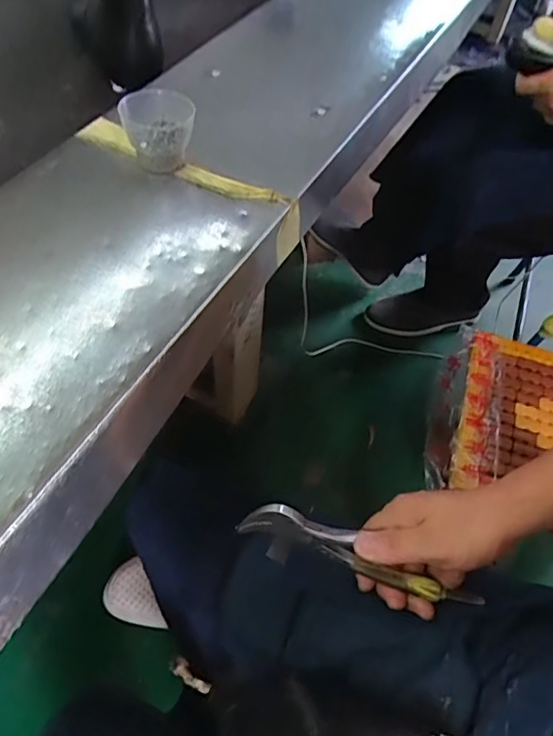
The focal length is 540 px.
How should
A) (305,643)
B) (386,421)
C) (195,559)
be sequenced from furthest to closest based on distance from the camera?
(386,421)
(195,559)
(305,643)

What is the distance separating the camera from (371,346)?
1218 millimetres

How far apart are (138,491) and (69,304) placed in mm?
223

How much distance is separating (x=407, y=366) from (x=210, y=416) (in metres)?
0.450

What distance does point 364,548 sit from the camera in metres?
0.404

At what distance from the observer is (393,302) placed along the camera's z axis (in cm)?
126.2

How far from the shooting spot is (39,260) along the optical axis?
1.367 ft

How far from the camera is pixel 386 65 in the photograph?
654mm

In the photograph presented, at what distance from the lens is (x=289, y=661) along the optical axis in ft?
1.433

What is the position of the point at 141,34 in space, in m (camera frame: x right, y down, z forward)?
(-0.153, -0.379, 0.616)

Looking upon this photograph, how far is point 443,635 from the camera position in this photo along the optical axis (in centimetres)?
40.3

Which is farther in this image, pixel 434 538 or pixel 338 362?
pixel 338 362

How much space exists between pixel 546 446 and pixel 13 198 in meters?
0.601

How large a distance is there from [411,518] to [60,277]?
12.69 inches

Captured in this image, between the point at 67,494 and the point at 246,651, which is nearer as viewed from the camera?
the point at 67,494

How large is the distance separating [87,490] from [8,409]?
7.7 cm

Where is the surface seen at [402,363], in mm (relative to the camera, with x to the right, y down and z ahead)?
(279, -10, 1199)

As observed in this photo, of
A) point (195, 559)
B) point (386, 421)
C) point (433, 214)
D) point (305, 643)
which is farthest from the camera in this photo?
point (386, 421)

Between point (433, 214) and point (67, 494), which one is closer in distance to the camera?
point (67, 494)

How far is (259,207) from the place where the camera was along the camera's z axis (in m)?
0.469

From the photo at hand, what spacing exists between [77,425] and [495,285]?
1.139 meters

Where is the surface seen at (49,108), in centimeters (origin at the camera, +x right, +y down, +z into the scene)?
(-27.2, -31.1, 64.9)

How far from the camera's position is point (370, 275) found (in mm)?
1292
